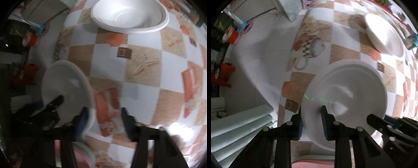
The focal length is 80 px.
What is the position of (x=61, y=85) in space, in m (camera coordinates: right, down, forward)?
(-0.107, 0.003, 0.183)

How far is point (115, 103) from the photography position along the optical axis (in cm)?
15.5

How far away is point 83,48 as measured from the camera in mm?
178

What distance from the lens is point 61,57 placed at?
0.203 metres

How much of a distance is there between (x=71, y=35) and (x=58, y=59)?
0.084 m

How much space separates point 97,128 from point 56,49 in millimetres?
262

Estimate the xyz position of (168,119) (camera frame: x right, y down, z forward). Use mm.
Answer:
(140, 73, 115)

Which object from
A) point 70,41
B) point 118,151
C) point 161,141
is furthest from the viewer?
point 70,41

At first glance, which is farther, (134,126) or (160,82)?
(160,82)

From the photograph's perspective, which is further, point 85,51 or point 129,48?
point 85,51

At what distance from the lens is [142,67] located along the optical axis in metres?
0.137

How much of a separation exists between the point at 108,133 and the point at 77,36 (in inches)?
10.15

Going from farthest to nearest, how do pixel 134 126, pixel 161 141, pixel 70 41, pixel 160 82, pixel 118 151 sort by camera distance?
1. pixel 70 41
2. pixel 118 151
3. pixel 160 82
4. pixel 134 126
5. pixel 161 141

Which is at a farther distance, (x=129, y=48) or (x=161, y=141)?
(x=129, y=48)

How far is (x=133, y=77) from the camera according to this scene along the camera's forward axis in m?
0.143

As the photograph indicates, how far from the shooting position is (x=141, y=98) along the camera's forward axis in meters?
0.138

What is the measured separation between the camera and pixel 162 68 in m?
0.122

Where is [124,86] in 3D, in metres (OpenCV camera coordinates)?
(0.041, 0.005, 0.149)

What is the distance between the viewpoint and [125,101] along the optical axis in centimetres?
14.9

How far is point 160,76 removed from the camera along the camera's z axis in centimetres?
12.4

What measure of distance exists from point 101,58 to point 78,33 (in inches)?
4.25

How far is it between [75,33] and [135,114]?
10.10 inches
